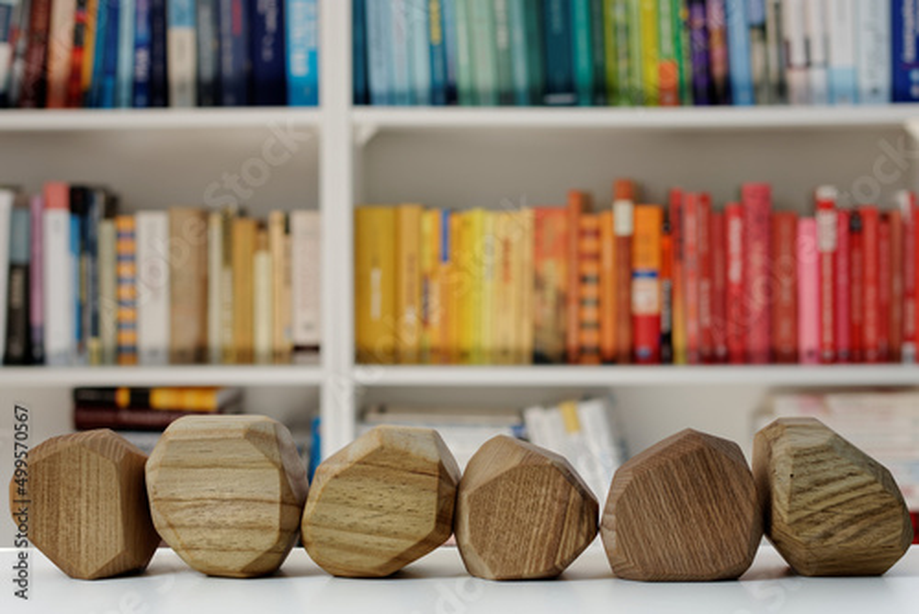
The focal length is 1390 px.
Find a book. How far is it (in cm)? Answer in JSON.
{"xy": [374, 284], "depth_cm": 167.5}
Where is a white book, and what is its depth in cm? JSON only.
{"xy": [57, 280], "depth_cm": 166.7}
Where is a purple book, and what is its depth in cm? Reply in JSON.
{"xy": [37, 282], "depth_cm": 166.9}
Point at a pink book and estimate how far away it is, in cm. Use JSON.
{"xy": [756, 269], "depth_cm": 166.0}
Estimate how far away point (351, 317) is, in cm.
164.6
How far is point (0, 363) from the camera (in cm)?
166.7
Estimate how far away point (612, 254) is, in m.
1.669
